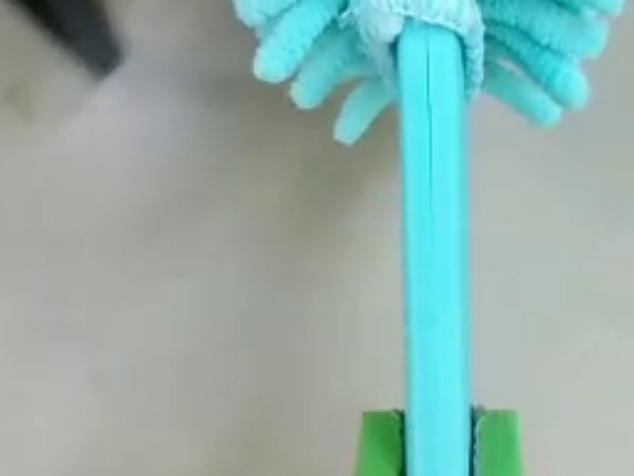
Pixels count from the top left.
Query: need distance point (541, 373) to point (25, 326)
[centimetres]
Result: 15.9
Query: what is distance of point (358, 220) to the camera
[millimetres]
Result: 270
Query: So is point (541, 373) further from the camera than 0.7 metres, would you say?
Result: no
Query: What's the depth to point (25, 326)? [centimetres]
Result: 25.9
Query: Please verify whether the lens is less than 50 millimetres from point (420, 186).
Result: no
